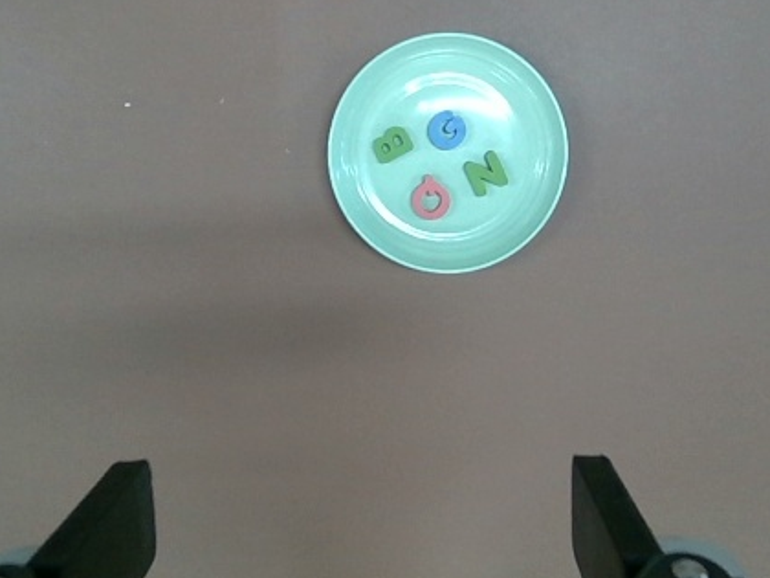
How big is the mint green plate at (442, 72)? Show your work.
Physical size: about 19.8 cm
Opposite edges: (327, 153), (567, 153)
Size in the image = 567 - 327 = 240 px
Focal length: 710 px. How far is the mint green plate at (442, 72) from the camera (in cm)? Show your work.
Depth = focal length * physical size / size in the image = 710 * 19.8 / 240 = 58.6 cm
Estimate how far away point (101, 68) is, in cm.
60.4
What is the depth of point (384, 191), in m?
0.61
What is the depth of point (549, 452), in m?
0.64
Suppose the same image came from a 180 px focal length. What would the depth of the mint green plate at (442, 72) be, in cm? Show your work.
Depth = focal length * physical size / size in the image = 180 * 19.8 / 240 = 14.8 cm
